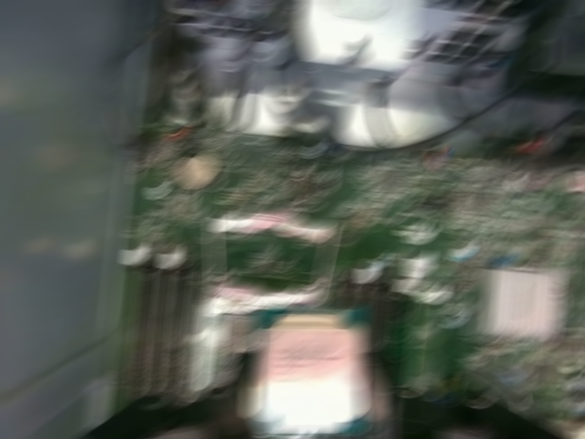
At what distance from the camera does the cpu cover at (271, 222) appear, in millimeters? approximately 225 millimetres
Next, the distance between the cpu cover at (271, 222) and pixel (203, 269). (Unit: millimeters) approximately 51 millimetres
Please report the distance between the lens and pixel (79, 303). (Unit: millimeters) approximately 181 millimetres
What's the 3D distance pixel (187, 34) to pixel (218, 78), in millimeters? approximately 33 millimetres
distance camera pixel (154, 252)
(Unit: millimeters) approximately 207 millimetres
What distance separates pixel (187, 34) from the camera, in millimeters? approximately 236 millimetres
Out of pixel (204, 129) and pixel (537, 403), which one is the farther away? pixel (204, 129)
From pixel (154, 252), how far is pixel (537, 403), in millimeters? approximately 207 millimetres
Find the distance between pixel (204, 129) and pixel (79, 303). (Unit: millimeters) approximately 122 millimetres
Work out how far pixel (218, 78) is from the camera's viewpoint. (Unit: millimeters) approximately 246 millimetres
